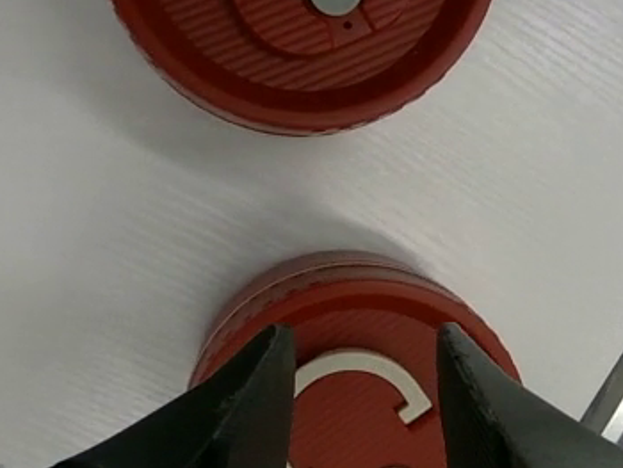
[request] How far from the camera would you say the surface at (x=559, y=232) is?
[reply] About 0.283 m.
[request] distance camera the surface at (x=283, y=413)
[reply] Approximately 0.132 m.
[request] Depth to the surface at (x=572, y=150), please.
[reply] Somewhere near 0.278 m.
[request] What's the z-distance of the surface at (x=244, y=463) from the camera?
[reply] I'd say 0.093 m.
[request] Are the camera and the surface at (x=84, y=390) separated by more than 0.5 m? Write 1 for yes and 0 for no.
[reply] 0
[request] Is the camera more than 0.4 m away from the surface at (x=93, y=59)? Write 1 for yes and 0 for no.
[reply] 0
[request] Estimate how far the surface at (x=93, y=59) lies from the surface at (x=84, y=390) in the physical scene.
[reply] Just about 0.126 m.
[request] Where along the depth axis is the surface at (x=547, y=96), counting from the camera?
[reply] Estimated at 0.274 m.
